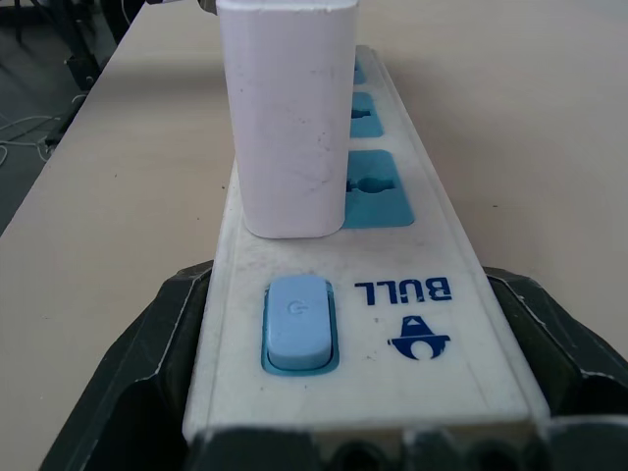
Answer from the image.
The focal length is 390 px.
- Check: the point at 248,57 nearer than 10cm to camera? (Y/N)
- Y
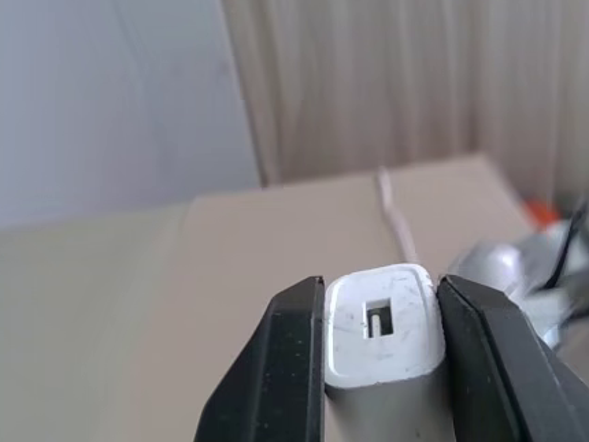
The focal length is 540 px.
- Check: the point at 566,221 nearer than 58cm to camera? (Y/N)
- Y
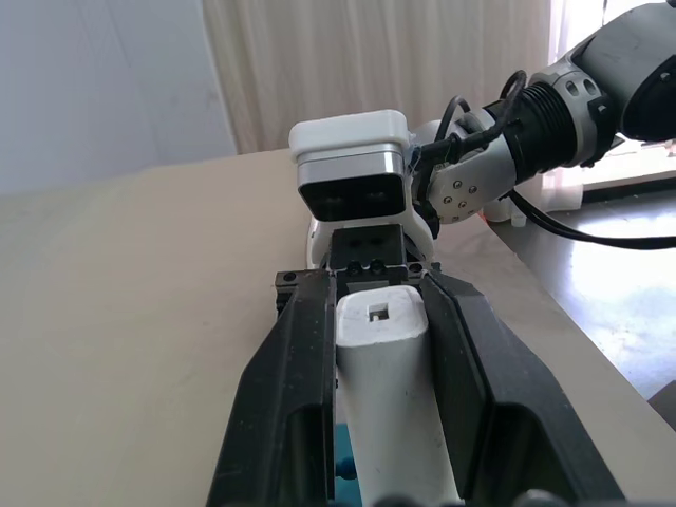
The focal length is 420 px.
- Check: the point at 637,424 nearer than 10cm to camera? (Y/N)
- N
